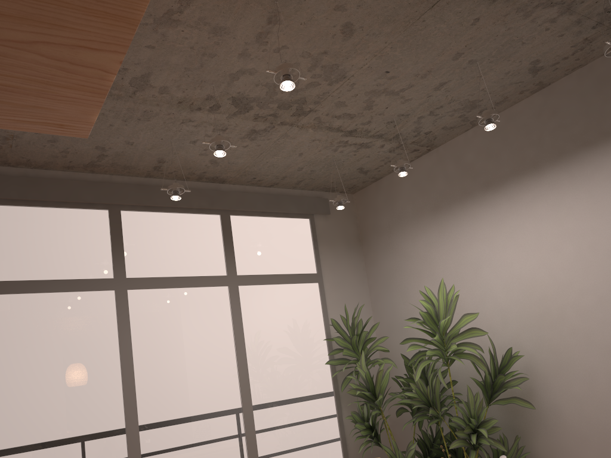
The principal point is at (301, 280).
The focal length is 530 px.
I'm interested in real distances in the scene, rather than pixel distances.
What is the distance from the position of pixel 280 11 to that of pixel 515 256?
8.82 ft

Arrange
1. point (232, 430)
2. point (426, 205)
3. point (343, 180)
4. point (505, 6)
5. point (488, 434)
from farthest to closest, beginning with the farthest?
1. point (343, 180)
2. point (426, 205)
3. point (232, 430)
4. point (488, 434)
5. point (505, 6)

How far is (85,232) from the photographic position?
4.30 meters

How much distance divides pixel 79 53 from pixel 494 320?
12.4ft

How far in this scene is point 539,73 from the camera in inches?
148

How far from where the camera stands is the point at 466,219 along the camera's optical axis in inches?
183

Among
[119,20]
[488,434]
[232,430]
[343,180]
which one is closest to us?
[119,20]

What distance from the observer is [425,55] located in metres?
3.32

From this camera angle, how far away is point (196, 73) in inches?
125

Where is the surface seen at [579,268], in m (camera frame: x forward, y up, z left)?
(3.81, 0.09, -2.01)

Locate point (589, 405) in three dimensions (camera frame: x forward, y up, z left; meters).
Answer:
(3.77, -0.90, -2.06)

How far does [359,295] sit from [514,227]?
191cm

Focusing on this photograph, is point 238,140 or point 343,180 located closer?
point 238,140

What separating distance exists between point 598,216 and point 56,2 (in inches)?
140

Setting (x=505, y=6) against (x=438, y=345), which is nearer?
(x=505, y=6)

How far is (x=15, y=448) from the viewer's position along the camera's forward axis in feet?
12.2

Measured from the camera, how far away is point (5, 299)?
12.8 ft

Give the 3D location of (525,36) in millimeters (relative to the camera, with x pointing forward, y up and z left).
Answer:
(3259, 1511, -1389)

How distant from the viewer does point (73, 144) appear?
386cm

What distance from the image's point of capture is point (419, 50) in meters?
3.27

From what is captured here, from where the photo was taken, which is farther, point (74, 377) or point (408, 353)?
point (408, 353)

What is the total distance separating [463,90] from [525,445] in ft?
9.19

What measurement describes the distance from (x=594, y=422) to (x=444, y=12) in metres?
2.93
